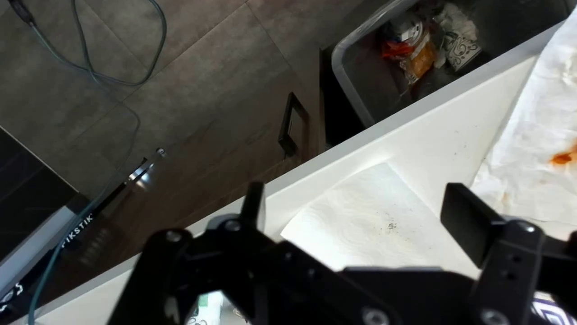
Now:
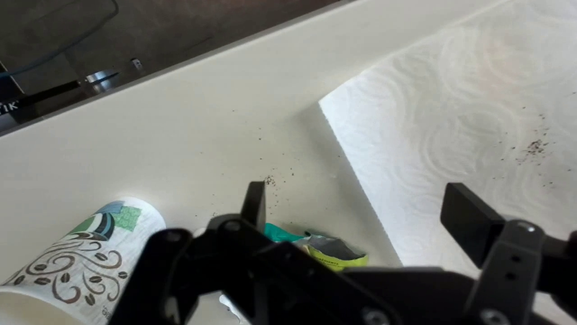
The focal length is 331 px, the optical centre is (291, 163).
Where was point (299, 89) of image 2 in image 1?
[270, 224]
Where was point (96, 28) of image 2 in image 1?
[121, 133]
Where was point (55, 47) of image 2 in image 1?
[93, 154]
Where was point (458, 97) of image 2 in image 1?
[344, 214]
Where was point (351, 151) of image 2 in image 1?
[303, 247]
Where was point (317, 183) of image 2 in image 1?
hidden
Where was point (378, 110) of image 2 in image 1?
[310, 226]
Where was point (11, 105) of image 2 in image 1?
[88, 218]
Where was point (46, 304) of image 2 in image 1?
out of view
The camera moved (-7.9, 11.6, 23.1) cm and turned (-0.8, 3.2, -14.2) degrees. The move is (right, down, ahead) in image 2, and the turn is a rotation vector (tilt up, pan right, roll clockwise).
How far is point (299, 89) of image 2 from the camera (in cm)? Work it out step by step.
In image 1: (270, 224)
Lens distortion: small
Without the rotation = (270, 224) rotated by (0.8, -3.2, 14.2) degrees = (238, 210)
Disparity in y = 210 - 89 = 121 px
Pixels from centre = 210 - 163 = 47 px
Depth = (focal length · move down - pixels from centre · move ahead) / disparity = (331 · 11.6 - 47 · 23.1) / 121 = (3839.6 - 1085.7) / 121 = 2753.9 / 121 = 22.8 cm
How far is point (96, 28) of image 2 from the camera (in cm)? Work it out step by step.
In image 1: (121, 133)
Lens distortion: small
Without the rotation = (121, 133) rotated by (0.8, -3.2, 14.2) degrees = (110, 83)
Disparity in y = 83 - 28 = 55 px
Pixels from centre = 83 - 163 = -80 px
Depth = (focal length · move down - pixels from centre · move ahead) / disparity = (331 · 11.6 - (-80) · 23.1) / 55 = (3839.6 - (-1848)) / 55 = 5687.6 / 55 = 103.4 cm
